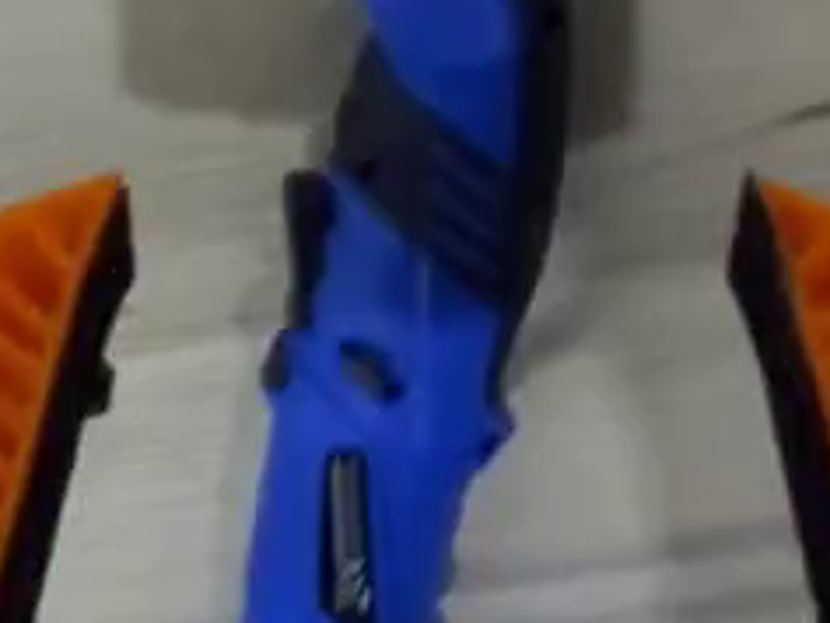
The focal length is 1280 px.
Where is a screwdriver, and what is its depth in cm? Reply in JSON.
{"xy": [397, 446], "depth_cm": 26.1}
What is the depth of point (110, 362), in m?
0.300
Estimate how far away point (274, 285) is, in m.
0.293
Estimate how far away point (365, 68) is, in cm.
24.7
